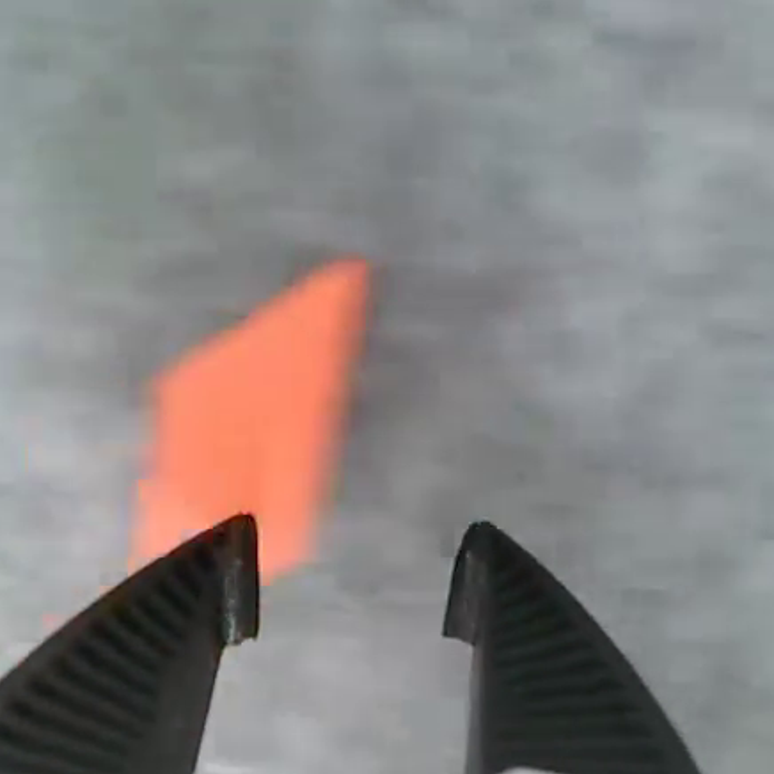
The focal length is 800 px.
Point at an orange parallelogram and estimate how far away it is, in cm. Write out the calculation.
Location: (254, 418)
Edges: (149, 395), (342, 435)
Apparent size = √((342 - 149)² + (435 - 395)²) = 197 px
Actual size ≈ 3.2 cm
Distance from the camera = focal length · actual size / apparent size = 800 · 3.2 / 197 = 13.0 cm
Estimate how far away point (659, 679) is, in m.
0.130
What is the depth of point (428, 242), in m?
0.114
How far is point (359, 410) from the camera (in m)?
0.125
